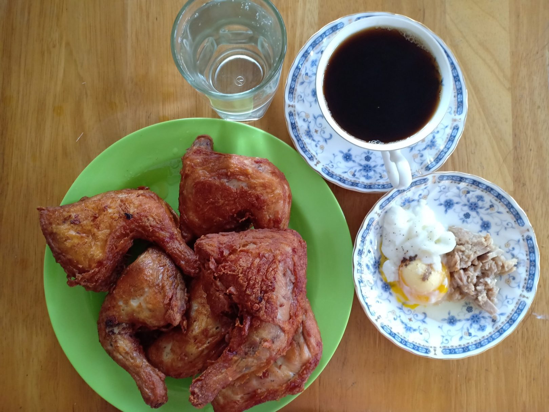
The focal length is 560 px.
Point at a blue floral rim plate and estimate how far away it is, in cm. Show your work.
Location: (450, 317)
Endpoints: (405, 348), (496, 187)
Size in the image = sqrt((496 - 405)^2 + (348 - 187)^2) = 185 px
Actual size ≈ 15.5 cm
Distance from the camera = focal length * actual size / size in the image = 560 * 15.5 / 185 = 46.9 cm
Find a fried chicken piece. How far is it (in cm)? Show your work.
Location: (255, 298)
Endpoints: (206, 404), (268, 229)
Size in the image = sqrt((268 - 206)^2 + (404 - 229)^2) = 186 px
Actual size ≈ 12.8 cm
Distance from the camera = focal length * actual size / size in the image = 560 * 12.8 / 186 = 38.5 cm
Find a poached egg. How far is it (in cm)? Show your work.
Location: (415, 254)
Endpoints: (409, 208), (423, 303)
Size in the image = sqrt((423 - 409)^2 + (303 - 208)^2) = 96 px
Actual size ≈ 8.0 cm
Distance from the camera = focal length * actual size / size in the image = 560 * 8.0 / 96 = 46.7 cm
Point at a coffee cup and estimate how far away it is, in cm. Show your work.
Location: (439, 112)
Endpoints: (381, 16), (401, 188)
Size in the image = sqrt((401 - 381)^2 + (188 - 16)^2) = 173 px
Actual size ≈ 12.7 cm
Distance from the camera = focal length * actual size / size in the image = 560 * 12.7 / 173 = 41.1 cm
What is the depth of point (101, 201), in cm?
42.4
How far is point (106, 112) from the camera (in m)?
0.48
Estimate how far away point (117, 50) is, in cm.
48.7
